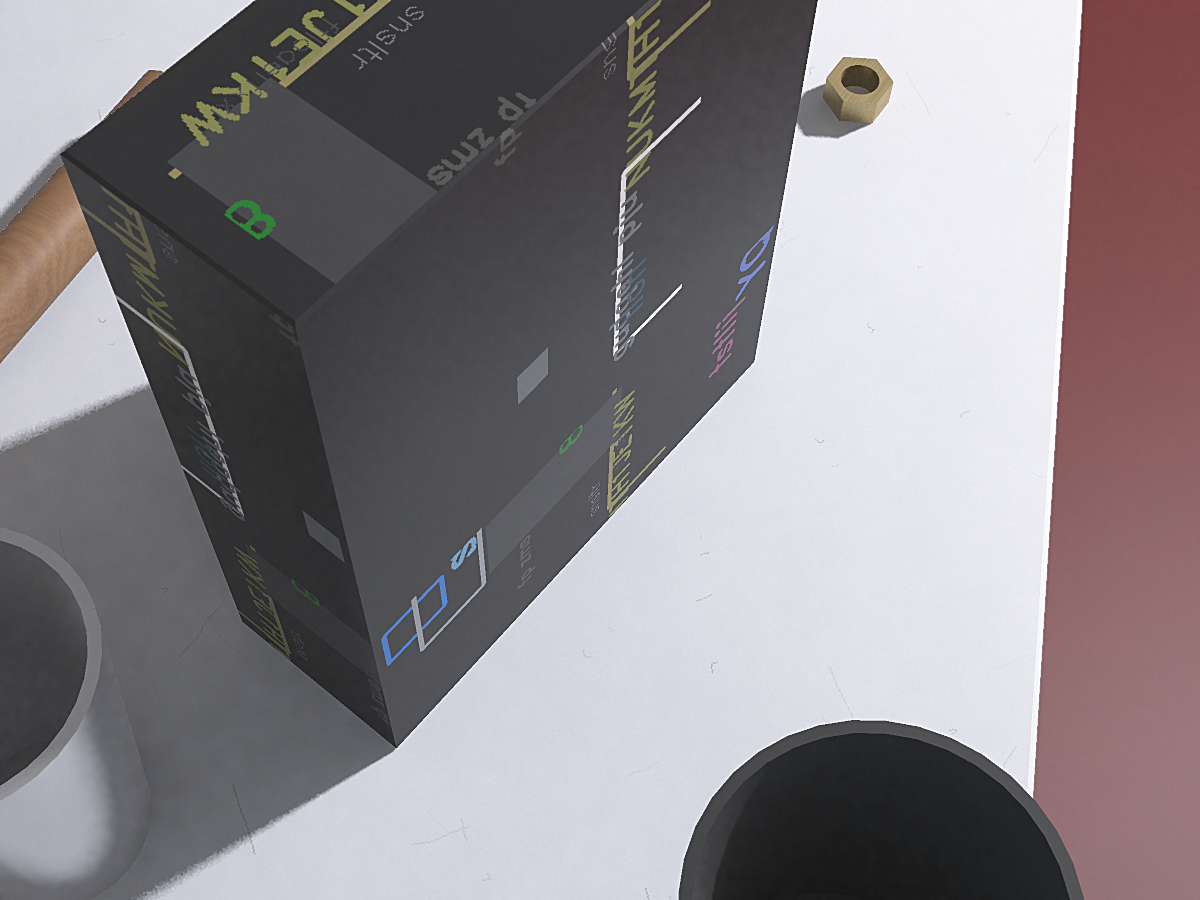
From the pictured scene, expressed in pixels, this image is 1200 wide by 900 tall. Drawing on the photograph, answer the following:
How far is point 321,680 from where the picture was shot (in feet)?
1.526

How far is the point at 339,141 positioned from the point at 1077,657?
4.084 feet

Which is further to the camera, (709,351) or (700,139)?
(709,351)

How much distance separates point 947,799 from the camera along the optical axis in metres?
0.390

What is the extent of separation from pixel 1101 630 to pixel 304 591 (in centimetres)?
116.7

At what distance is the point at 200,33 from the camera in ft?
1.933

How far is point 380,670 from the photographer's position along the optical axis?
417 mm

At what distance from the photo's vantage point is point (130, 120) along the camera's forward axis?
30.9 centimetres

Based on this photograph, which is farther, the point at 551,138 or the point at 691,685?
the point at 691,685

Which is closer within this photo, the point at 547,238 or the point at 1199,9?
the point at 547,238

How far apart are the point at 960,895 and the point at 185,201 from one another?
0.792ft

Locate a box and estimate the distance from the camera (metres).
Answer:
[439,295], 0.325 metres

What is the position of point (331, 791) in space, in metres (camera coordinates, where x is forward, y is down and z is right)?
(0.457, 0.090, -0.071)

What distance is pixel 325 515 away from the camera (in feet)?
1.160

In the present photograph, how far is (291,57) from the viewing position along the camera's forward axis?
0.317m

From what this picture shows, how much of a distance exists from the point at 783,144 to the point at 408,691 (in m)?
0.168

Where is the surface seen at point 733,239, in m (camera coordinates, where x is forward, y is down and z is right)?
(0.444, -0.054, 0.034)

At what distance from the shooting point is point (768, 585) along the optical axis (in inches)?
19.26
